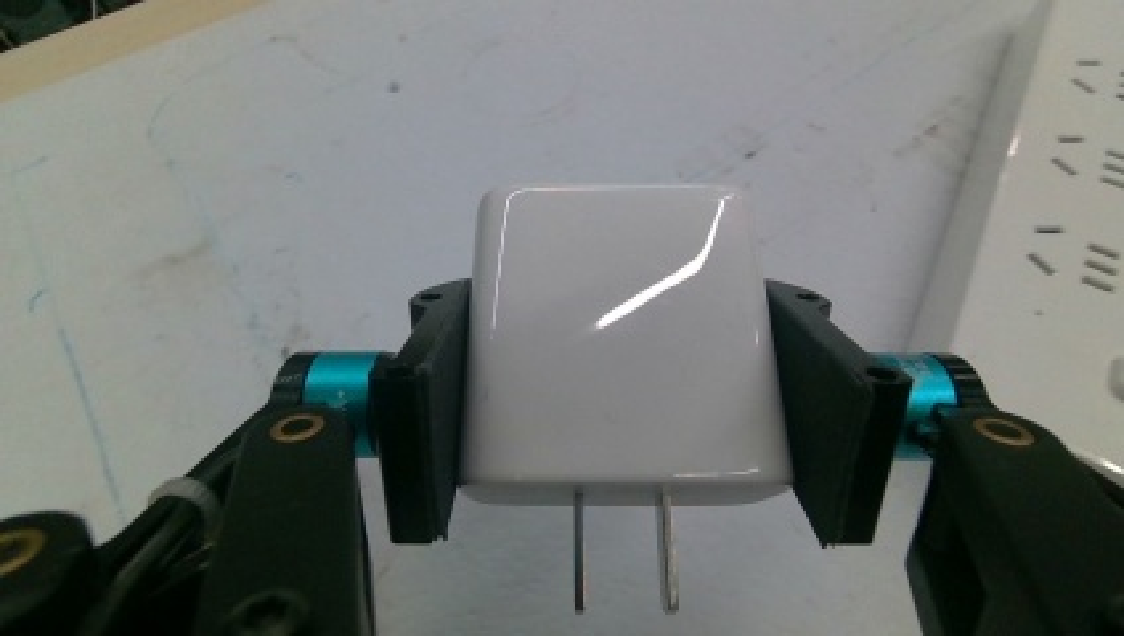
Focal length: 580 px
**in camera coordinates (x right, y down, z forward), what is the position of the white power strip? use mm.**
[125, -5, 155]

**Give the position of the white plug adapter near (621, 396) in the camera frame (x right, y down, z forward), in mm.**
[9, 13, 92]

